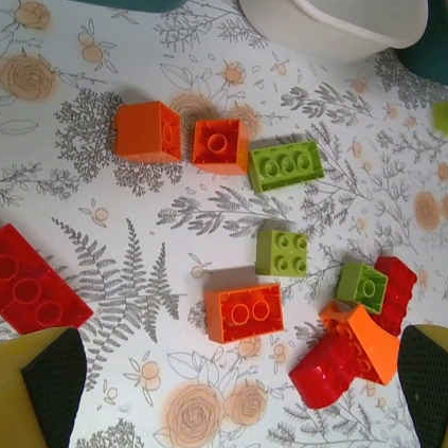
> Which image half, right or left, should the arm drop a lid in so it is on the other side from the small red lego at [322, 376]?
left
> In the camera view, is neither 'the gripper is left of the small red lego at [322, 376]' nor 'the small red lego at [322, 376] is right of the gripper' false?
yes
